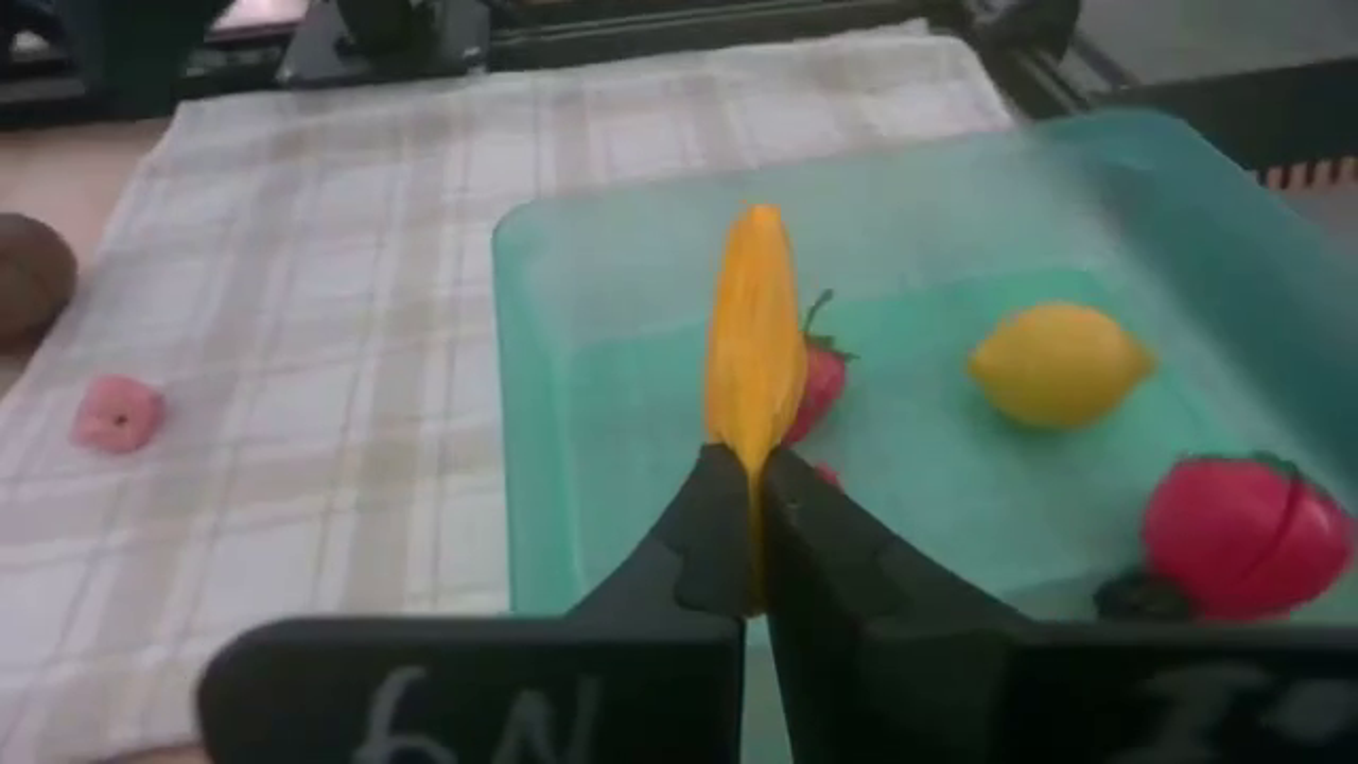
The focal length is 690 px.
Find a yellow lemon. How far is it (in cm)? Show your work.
Position in the image: (1061, 363)
Edge pixels: (1006, 416), (1107, 315)
Apparent size = √((1107 − 1006)² + (416 − 315)²) = 143 px
True size ≈ 4.6 cm
Depth = focal length × true size / apparent size = 690 × 4.6 / 143 = 22.2 cm
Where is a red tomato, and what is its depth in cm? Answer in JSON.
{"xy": [1229, 529], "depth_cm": 18.8}
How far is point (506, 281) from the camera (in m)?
0.221
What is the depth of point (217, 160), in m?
0.381
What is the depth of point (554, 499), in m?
0.243
